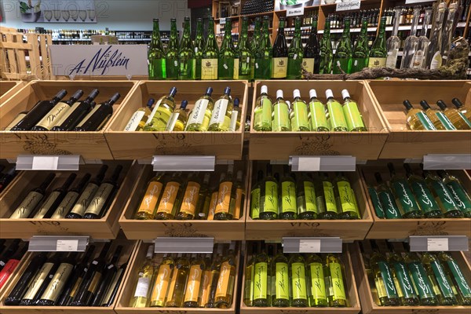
Input: Does the bottle label near column 57, row 282 fit in 0.03 m of space side to side?
1) No 2) Yes
Output: 1) No
Input: Any idea how wide the wine bottle near column 91, row 279 is?
1) 0.03 m 2) 0.07 m
Output: 2) 0.07 m
Input: Determine the length of the bottle label near column 57, row 282.
1) 0.08 m 2) 0.17 m
Output: 2) 0.17 m
Input: In the real world, how long is the wooden crate near column 176, row 139?
1) 0.50 m 2) 1.44 m 3) 0.85 m
Output: 1) 0.50 m
Input: Estimate the distance from the camera to the red wine bottle near column 38, row 112.
1) 2.42 m 2) 3.88 m 3) 6.21 m 4) 1.51 m
Output: 4) 1.51 m
Input: Can you estimate how long the wine bottle near column 91, row 279 is?
1) 0.17 m 2) 0.29 m
Output: 2) 0.29 m
